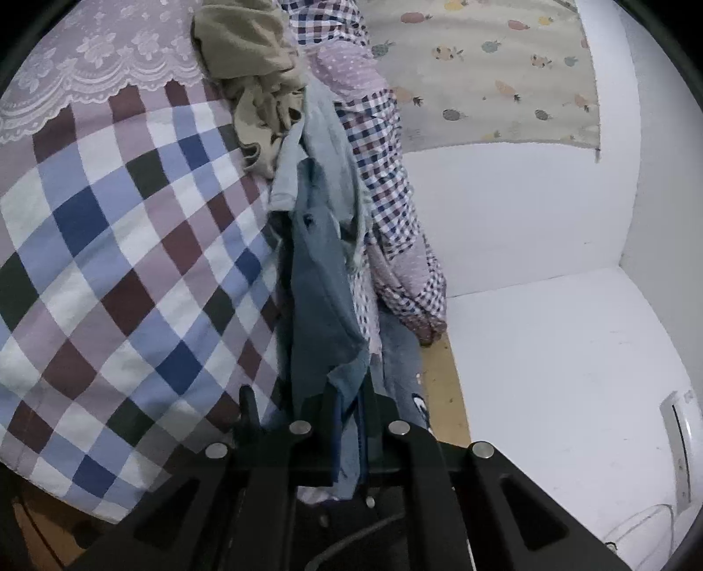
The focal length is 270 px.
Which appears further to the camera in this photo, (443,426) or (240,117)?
(443,426)

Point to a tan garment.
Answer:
[255, 75]

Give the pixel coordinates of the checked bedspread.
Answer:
[110,264]

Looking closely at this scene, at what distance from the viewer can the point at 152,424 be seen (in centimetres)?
10.1

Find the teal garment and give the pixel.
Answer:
[323,281]

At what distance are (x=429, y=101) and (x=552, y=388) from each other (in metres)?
1.69

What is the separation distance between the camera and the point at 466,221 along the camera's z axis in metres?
1.48

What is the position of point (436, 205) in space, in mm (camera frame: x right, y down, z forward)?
(512, -568, 1421)

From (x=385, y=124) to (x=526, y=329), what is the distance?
1503 mm

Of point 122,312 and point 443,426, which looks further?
point 443,426

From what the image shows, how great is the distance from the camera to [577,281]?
159.5 cm

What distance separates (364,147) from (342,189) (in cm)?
43.9

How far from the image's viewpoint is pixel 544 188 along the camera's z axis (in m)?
1.25

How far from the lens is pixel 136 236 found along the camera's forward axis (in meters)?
0.10

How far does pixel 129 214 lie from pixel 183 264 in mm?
45

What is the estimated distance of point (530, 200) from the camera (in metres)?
1.32

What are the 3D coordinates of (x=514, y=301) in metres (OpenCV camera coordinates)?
(1.211, -0.016, 1.681)

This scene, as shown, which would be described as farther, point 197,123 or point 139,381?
point 197,123

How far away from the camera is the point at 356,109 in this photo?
674mm

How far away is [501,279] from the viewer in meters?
1.75

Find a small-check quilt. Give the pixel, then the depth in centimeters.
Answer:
(378, 145), 77.9 centimeters
